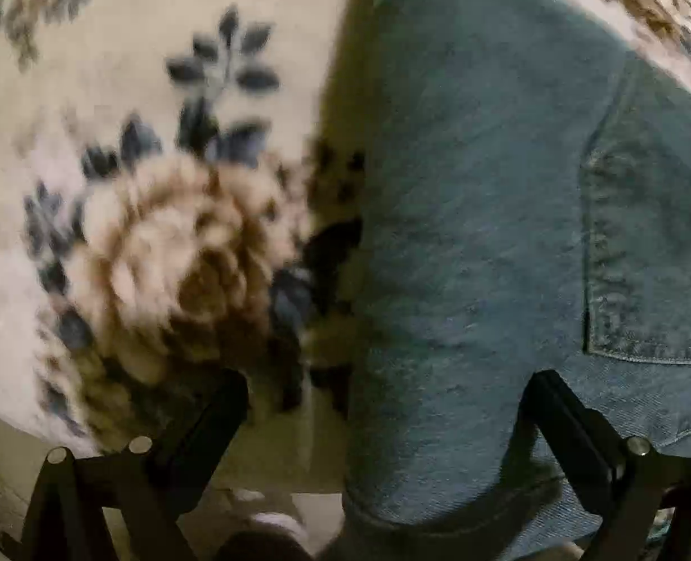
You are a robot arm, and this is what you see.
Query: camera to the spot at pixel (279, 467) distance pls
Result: About 0.125 m.
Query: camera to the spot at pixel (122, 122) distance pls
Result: About 0.115 m.
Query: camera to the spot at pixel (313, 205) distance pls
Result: About 0.126 m.
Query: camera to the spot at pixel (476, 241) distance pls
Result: About 0.086 m.
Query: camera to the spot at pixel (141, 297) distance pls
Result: About 0.117 m.
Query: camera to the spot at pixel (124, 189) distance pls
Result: About 0.119 m.
